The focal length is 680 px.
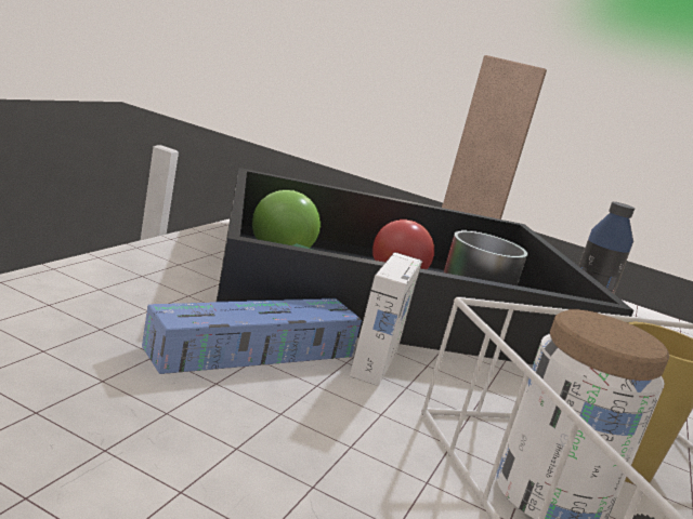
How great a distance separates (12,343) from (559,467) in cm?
38.5

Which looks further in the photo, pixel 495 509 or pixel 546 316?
pixel 546 316

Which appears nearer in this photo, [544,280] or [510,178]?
[544,280]

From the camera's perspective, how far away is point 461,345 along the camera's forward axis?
660 millimetres

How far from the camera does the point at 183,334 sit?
50.0 cm

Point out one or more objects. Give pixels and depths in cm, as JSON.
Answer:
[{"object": "box", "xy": [247, 333], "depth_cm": 53.0}, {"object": "jar", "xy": [603, 394], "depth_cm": 39.6}, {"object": "bottle", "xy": [609, 247], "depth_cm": 88.0}]

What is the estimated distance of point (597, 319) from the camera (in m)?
0.442

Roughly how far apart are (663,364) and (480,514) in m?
0.145

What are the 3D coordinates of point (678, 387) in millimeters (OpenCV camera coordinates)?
(230, 89, 473)

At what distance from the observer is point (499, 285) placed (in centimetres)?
64.5

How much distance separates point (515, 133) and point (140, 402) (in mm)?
2244

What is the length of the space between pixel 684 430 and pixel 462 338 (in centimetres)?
21.2

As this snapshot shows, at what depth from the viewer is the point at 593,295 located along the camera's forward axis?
2.382 ft

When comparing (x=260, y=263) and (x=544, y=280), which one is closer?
(x=260, y=263)

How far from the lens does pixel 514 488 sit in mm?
438

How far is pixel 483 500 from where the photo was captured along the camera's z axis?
43.7 cm

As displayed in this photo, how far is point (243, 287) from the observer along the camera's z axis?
615mm

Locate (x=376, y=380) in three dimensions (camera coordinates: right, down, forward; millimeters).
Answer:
(24, 99, 560)
